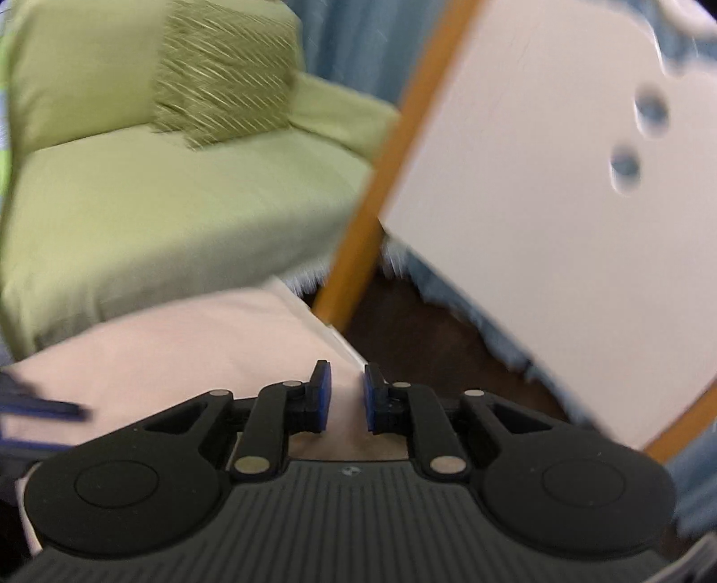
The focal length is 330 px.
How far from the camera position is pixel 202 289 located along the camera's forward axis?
0.534m

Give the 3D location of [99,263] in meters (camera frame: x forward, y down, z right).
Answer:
(0.382, -0.035, -0.360)

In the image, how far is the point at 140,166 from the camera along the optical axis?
57.2cm

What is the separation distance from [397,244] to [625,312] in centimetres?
21.3

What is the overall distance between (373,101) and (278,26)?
381 mm

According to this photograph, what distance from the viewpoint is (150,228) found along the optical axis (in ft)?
1.495

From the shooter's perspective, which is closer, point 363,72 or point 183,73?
point 183,73

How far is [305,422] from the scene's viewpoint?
0.297ft

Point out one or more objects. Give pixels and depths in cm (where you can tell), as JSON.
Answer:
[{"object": "patterned cushion", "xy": [220, 76], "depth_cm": 65.1}, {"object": "green sofa", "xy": [157, 202], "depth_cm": 50.8}, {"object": "cream garment", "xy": [188, 350]}]

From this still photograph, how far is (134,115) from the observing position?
663mm

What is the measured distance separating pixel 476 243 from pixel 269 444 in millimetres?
241

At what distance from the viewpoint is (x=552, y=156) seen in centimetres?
19.9

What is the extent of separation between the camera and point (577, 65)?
0.163 m

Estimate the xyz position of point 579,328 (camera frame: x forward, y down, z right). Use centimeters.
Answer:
(20.8, 3.0, 17.4)

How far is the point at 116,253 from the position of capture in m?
0.404

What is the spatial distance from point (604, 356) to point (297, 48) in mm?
1076

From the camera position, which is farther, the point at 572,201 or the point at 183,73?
the point at 183,73

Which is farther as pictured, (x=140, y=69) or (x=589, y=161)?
(x=140, y=69)
